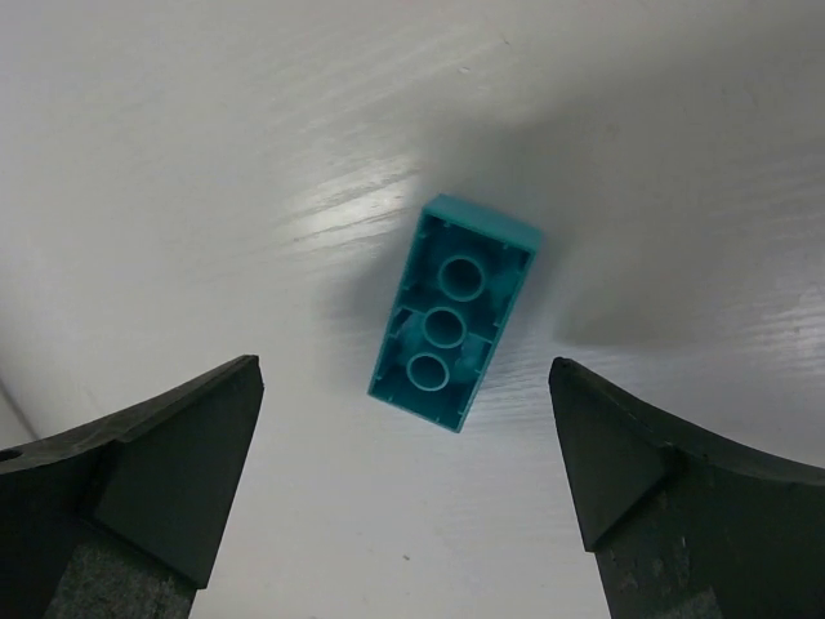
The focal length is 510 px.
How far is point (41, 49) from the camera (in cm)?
17.1
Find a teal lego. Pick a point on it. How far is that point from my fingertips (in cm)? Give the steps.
Where the fingertips would meet: at (403, 371), depth ~ 14.9 cm
Teal lego: at (471, 257), depth ~ 13.8 cm
Forward = object depth - fingertip depth = 13.8 - 14.9 = -1.1 cm
Right of the fingertips ~ 1.9 cm
Down from the fingertips ~ -3.2 cm
Total distance = sqrt(forward**2 + right**2 + down**2) = sqrt((-1.1)**2 + 1.9**2 + (-3.2)**2) = 3.9 cm
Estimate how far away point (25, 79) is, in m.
0.178
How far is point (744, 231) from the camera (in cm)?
13.2
